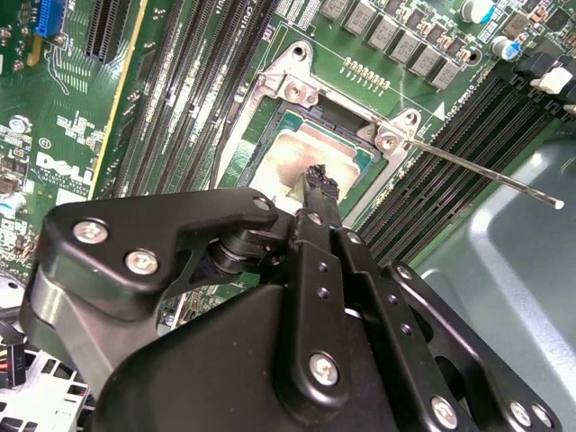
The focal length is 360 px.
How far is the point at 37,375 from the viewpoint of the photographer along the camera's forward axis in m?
0.235

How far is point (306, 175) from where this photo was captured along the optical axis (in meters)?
0.153

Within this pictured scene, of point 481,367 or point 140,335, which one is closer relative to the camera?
point 140,335

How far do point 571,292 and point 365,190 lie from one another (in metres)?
0.091

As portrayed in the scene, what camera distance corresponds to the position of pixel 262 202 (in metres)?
0.117

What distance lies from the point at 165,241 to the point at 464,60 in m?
0.134

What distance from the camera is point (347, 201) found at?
7.03 inches

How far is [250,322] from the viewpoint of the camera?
0.073 meters

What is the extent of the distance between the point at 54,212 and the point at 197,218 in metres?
0.032

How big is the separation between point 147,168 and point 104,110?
0.099 ft

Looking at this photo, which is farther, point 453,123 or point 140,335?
point 453,123

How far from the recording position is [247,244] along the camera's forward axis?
0.355 feet

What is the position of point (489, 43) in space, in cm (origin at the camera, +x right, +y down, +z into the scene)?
(7.9, -6.7, 13.8)

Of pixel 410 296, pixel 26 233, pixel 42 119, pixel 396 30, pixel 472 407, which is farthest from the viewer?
pixel 26 233

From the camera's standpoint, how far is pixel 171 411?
5.1 cm

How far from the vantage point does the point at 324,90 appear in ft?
0.465

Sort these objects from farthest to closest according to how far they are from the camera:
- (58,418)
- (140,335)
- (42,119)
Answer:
(58,418) → (42,119) → (140,335)

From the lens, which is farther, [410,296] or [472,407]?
[410,296]

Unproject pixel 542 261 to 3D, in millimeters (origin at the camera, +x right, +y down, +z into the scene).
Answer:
(108, 20, 149)

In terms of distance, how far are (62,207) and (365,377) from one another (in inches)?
2.83

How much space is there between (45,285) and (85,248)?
1.1 cm

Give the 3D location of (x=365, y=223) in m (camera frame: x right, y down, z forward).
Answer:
(0.041, 0.005, 0.187)

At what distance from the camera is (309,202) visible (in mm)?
139
